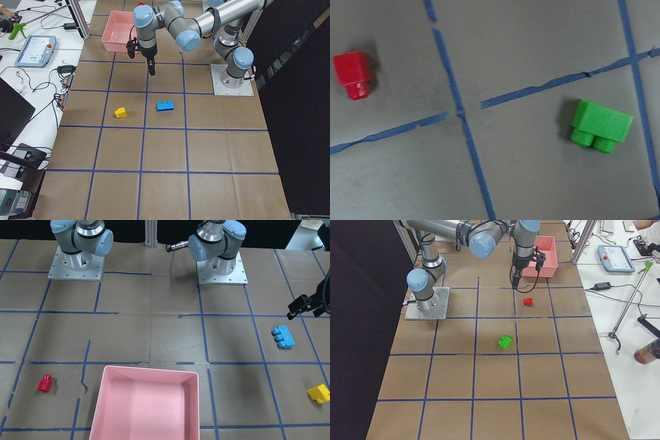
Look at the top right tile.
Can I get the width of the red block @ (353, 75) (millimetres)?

40

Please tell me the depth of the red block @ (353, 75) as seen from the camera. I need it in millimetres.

400

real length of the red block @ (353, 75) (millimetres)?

57

